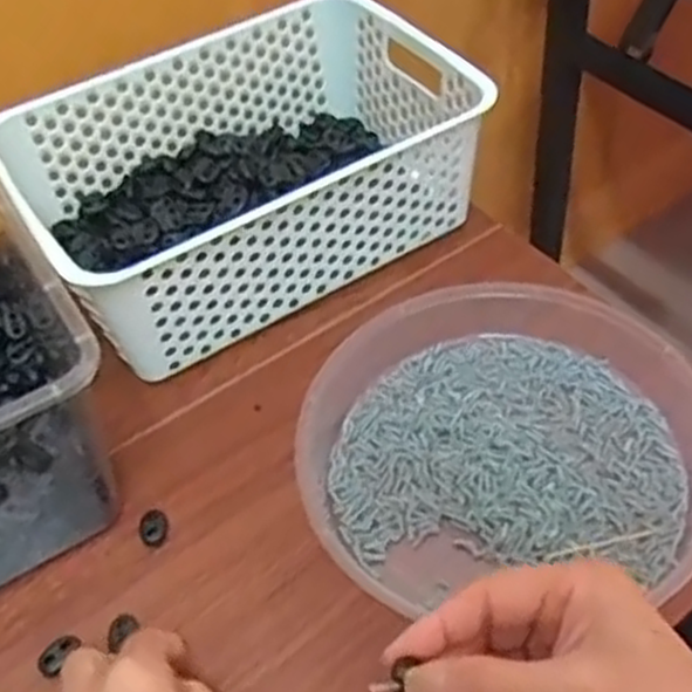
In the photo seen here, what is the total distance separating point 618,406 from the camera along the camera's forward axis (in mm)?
554

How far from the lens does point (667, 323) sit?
128.3 centimetres

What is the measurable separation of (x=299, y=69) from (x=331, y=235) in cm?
20.5

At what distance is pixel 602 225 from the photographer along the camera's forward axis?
1.480 meters

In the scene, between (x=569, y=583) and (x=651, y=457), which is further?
(x=651, y=457)

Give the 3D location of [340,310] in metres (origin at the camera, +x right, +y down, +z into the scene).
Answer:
(-0.004, -0.025, 0.644)

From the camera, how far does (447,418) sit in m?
0.557

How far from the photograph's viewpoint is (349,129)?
74.8 cm

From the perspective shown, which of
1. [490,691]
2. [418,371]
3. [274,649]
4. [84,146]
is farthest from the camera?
[84,146]

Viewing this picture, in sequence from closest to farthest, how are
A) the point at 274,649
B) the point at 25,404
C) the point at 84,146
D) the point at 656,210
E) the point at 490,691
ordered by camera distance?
the point at 490,691 < the point at 25,404 < the point at 274,649 < the point at 84,146 < the point at 656,210

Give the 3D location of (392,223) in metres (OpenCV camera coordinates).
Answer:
(0.033, -0.085, 0.626)

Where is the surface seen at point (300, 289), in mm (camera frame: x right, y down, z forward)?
(-31, -38, 618)

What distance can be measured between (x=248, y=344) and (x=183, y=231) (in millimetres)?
101

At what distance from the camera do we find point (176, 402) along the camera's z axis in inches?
23.62

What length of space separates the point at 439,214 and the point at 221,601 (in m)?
0.304

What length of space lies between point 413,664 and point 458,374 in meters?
0.271

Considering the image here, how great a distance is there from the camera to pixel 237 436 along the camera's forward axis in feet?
1.916

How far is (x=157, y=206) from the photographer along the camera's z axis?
66.5 centimetres

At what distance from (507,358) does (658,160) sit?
88.7 cm

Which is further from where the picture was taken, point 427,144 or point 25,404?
point 427,144

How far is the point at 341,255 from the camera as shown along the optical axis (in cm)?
61.8

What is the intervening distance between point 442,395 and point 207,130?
300mm

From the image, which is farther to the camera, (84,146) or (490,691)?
(84,146)
